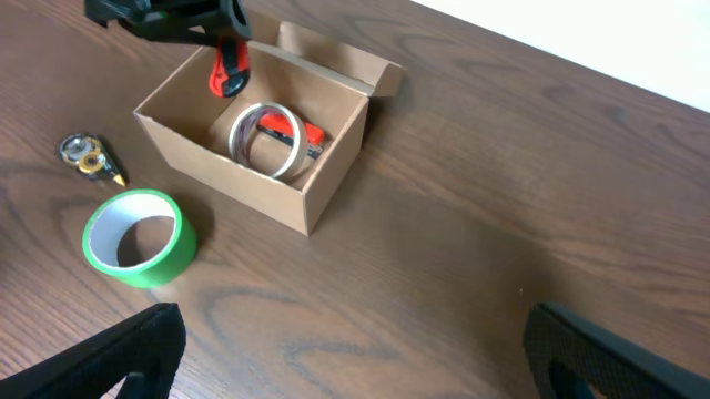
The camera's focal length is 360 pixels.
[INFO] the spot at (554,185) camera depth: 0.456 m
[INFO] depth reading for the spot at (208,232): 0.396 m
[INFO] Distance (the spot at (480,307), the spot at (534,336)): 0.311 m
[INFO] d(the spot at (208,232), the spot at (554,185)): 0.424 m
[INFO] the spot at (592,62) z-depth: 0.561 m
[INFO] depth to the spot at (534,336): 0.091 m
